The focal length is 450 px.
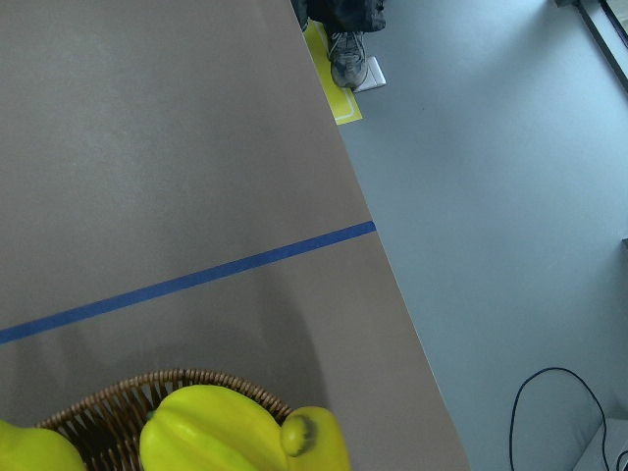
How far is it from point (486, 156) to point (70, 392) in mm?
1371

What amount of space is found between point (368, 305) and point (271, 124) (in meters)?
0.184

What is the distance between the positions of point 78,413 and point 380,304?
232 mm

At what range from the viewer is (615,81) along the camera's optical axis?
5.312 feet

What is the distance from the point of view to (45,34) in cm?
40.3

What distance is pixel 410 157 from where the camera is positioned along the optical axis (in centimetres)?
139.5

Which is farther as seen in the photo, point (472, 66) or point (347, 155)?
point (472, 66)

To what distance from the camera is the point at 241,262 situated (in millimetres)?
372

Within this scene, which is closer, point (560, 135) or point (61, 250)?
point (61, 250)

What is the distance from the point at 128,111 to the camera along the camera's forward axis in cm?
39.4

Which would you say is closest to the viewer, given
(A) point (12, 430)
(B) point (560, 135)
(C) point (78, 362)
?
(A) point (12, 430)

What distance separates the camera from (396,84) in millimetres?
1469

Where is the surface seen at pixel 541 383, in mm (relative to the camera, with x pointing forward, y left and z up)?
(1256, -631, -415)

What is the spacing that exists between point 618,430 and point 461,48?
125.2 cm

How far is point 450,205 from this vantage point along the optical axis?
136.8cm

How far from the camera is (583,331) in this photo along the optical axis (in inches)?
51.96

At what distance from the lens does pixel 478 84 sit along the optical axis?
1.513 metres

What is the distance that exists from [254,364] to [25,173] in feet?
0.791

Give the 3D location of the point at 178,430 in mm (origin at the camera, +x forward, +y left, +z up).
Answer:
(261, 79, -114)

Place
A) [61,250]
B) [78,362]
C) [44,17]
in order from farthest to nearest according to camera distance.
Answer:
[44,17] → [61,250] → [78,362]

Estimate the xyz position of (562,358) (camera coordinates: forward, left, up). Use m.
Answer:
(1.285, -0.707, -0.355)

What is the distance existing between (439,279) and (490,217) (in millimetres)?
264

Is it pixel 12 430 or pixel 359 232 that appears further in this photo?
pixel 359 232
